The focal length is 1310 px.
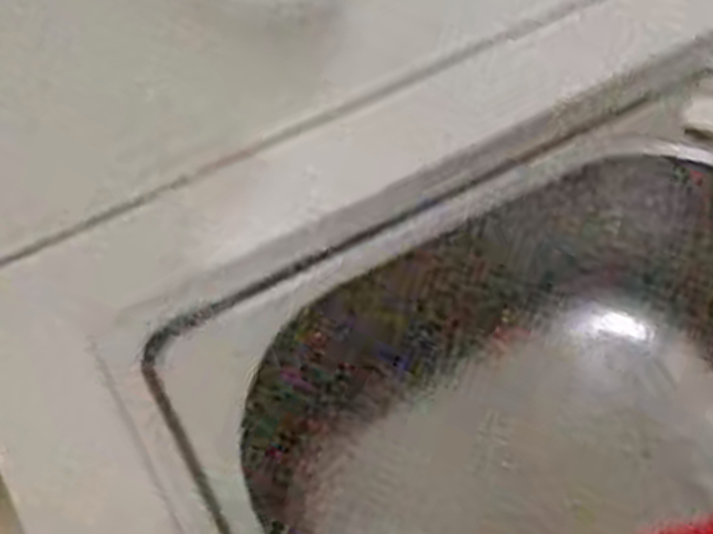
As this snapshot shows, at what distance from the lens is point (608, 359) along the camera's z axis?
82.0 centimetres

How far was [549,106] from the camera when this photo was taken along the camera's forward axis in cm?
70.1

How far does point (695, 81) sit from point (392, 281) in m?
0.201

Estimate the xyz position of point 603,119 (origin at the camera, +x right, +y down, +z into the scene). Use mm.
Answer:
(134, -80, 701)

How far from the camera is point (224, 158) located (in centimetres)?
68.9

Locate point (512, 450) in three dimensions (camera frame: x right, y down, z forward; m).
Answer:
(0.099, 0.116, 0.836)

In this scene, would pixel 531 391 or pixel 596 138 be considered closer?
pixel 596 138

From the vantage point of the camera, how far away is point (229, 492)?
62.5cm

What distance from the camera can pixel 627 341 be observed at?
2.676 ft

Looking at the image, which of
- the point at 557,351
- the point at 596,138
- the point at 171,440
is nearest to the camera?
the point at 171,440

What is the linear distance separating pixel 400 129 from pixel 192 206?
0.117 m

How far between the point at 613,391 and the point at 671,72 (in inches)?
8.63

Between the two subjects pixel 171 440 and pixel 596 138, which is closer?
pixel 171 440

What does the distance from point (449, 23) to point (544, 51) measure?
0.055 metres

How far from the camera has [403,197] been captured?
0.681 m

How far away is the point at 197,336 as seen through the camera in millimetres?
652

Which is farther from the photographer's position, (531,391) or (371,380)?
(531,391)

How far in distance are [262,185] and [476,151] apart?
11.5 centimetres

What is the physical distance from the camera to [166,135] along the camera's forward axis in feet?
2.242

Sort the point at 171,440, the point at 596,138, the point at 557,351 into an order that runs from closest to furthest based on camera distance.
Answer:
1. the point at 171,440
2. the point at 596,138
3. the point at 557,351

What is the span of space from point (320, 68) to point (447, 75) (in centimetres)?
6.9

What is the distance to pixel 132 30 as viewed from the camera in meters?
0.681

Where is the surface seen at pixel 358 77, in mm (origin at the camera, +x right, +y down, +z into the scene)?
(1, -103, 707)
